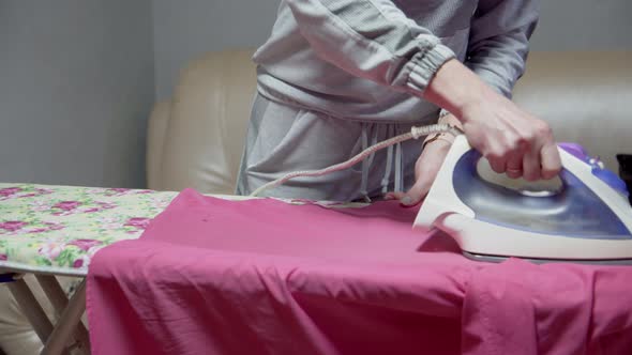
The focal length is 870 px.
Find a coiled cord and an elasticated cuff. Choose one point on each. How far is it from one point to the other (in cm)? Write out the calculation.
Coiled cord: pixel (361, 155), depth ≈ 122.7 cm
Elasticated cuff: pixel (427, 66), depth ≈ 108.8 cm
Difference in the image plane ≈ 13.2 cm
Depth difference = 122.7 - 108.8 = 13.9 cm
Distance = √(difference in the image plane² + depth difference²) = √(13.2² + 13.9²) = 19.2 cm
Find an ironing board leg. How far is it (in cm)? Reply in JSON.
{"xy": [31, 308], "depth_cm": 130.1}
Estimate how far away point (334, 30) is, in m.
1.137
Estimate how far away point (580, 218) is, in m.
1.043
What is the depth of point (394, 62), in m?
1.095
